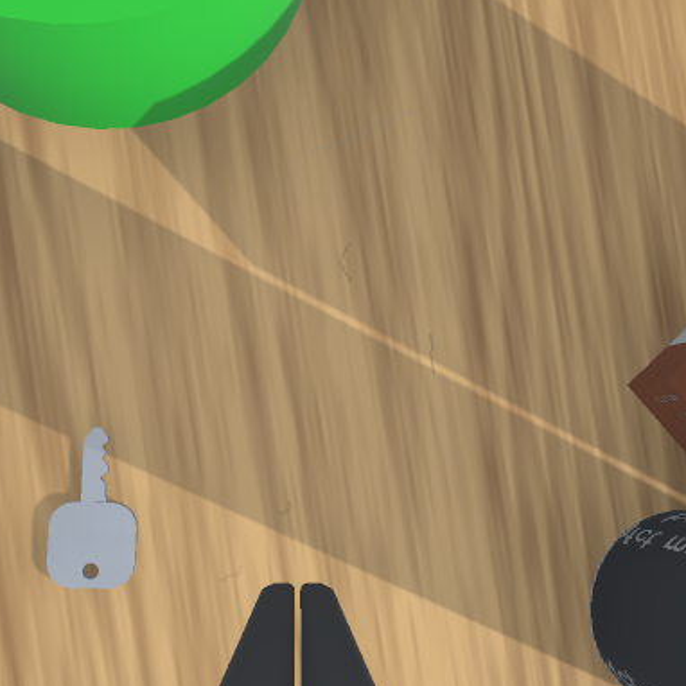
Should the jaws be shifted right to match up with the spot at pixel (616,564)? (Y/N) Y
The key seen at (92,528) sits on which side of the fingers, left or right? It's left for the key seen at (92,528).
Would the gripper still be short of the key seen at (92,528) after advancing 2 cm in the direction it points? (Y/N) Y
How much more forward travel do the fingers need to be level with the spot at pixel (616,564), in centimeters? I'd say 5.3 cm.
